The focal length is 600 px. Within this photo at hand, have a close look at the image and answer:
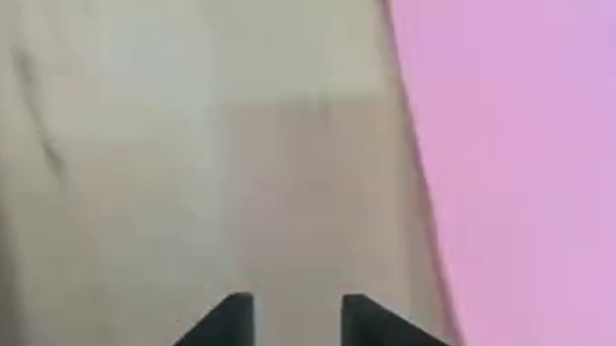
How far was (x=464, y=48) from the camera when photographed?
0.501 feet

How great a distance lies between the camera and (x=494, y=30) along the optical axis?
0.512 feet

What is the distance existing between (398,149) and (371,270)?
0.029 meters

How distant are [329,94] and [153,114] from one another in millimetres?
40

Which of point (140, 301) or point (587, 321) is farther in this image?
point (587, 321)

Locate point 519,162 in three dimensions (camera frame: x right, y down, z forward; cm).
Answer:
(5.2, -0.2, 15.5)

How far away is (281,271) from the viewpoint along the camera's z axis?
0.433 ft

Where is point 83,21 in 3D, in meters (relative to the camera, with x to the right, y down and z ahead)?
(-0.046, -0.031, 0.122)

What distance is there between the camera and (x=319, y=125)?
13.8 centimetres

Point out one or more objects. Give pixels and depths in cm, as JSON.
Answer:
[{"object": "pink sheet", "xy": [615, 140], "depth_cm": 16.6}]

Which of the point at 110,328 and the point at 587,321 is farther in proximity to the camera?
the point at 587,321

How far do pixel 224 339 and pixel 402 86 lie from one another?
0.277 ft

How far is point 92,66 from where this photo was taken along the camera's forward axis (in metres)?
0.122

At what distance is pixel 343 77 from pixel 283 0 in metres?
0.022

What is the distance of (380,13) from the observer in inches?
5.75

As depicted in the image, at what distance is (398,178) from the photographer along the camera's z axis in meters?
0.144

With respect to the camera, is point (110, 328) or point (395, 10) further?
point (395, 10)

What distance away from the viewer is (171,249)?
0.124 metres
